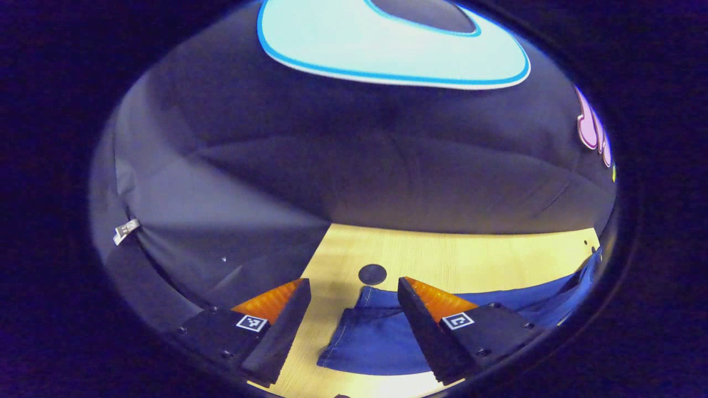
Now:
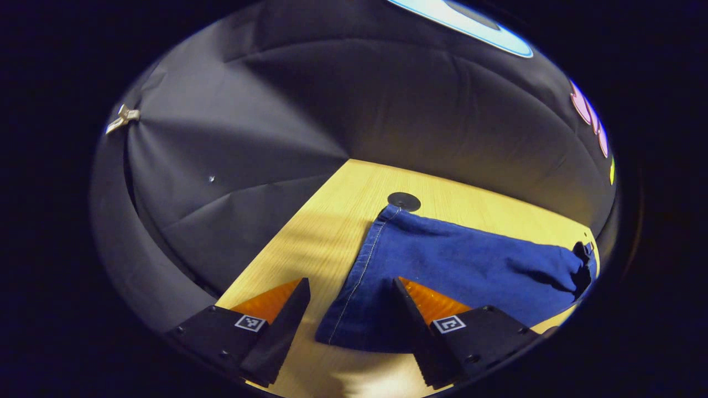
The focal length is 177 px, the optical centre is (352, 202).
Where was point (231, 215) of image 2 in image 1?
[249, 282]
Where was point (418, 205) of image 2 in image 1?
[384, 276]
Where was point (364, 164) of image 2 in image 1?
[344, 230]
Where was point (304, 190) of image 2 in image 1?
[299, 256]
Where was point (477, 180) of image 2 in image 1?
[454, 228]
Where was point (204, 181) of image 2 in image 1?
[218, 261]
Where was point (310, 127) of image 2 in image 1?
[285, 210]
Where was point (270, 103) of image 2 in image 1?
[243, 197]
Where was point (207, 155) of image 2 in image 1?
[212, 242]
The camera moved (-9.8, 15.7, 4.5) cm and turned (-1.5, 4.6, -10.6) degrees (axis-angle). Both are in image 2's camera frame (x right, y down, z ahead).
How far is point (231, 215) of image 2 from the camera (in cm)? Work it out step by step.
Same point in image 1: (249, 282)
Lens distortion: too large to triangulate
Depth ≈ 33.2 cm
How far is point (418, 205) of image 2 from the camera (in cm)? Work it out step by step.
Same point in image 1: (384, 276)
Lens distortion: too large to triangulate
Depth ≈ 27.7 cm
